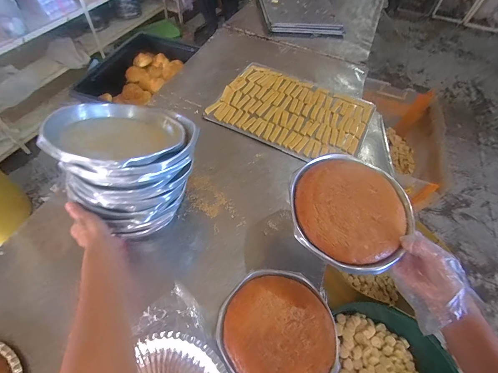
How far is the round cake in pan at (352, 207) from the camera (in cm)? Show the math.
Edges: (292, 216), (414, 216)
Physical size ≈ 19.7 cm
Apparent size = 414 - 292 = 122 px
Focal length ≈ 260 px
Distance from the camera = focal length * physical size / apparent size = 260 * 19.7 / 122 = 42.0 cm
